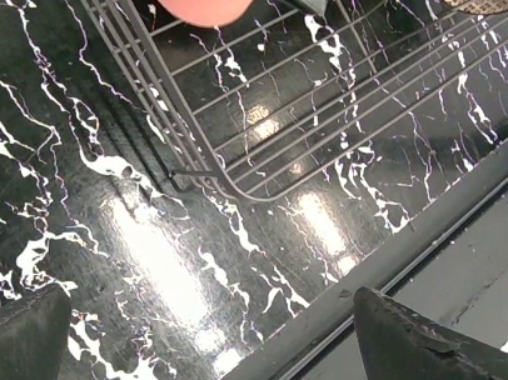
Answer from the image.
the rack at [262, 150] distance from fingertips	257 mm
